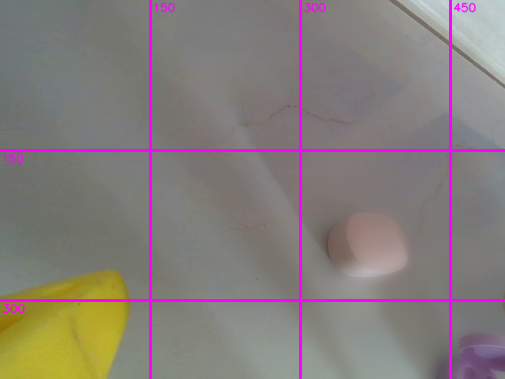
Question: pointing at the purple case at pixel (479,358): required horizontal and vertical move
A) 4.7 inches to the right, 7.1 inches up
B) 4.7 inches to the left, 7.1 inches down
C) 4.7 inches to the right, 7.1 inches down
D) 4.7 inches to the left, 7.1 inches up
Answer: C

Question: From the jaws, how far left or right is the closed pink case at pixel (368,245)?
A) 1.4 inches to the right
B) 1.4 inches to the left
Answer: A

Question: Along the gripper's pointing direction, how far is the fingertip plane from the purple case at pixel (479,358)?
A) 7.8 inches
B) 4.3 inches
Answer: B

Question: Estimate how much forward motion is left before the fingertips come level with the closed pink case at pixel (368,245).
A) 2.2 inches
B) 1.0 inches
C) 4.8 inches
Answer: C

